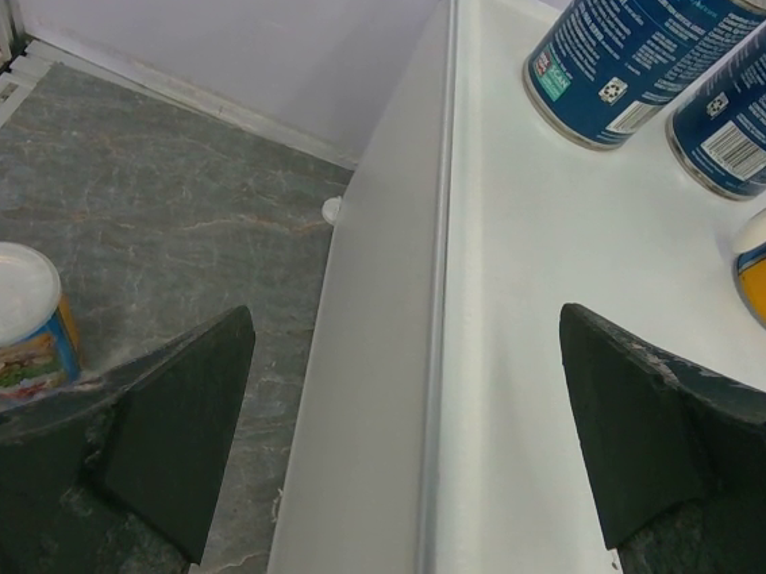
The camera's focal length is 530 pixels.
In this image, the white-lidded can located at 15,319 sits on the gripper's left.
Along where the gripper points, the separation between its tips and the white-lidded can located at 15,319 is 82 millimeters.
